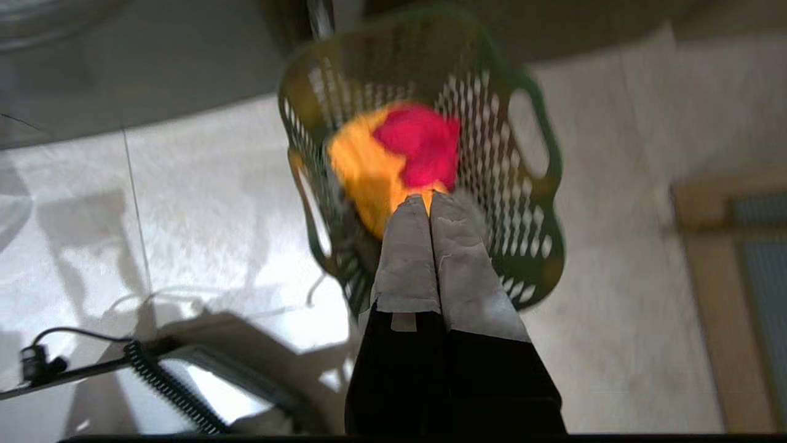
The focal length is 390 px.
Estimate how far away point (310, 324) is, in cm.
73.1
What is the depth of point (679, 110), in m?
0.816
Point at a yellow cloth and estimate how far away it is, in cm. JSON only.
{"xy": [367, 167], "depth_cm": 65.5}
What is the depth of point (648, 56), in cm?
82.2
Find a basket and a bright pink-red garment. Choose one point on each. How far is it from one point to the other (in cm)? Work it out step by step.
Basket: pixel (446, 69), depth ≈ 58.8 cm
Bright pink-red garment: pixel (419, 136), depth ≈ 61.8 cm
Gap across the image ≈ 10.2 cm
Depth gap = 61.8 − 58.8 = 3.0 cm
Total distance = √(gap across the image² + depth gap²) = √(10.2² + 3.0²) = 10.6 cm
